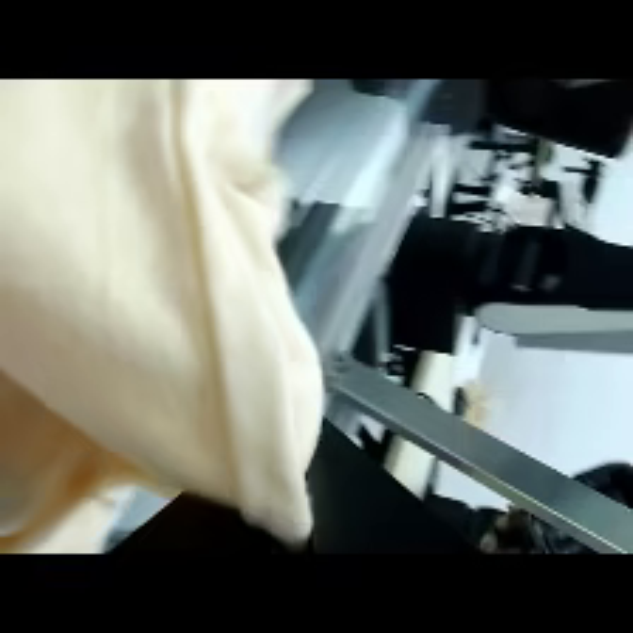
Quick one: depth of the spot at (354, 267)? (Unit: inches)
It's about 24.0 in away.
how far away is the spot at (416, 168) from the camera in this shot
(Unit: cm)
Approximately 71.9 cm.
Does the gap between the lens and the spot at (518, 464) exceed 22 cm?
Yes
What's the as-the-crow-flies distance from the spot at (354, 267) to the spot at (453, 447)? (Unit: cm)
~19.1 cm
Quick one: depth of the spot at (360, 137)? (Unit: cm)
Looks like 55.3 cm.
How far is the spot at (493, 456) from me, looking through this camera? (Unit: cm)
Roughly 50.0 cm from the viewpoint.
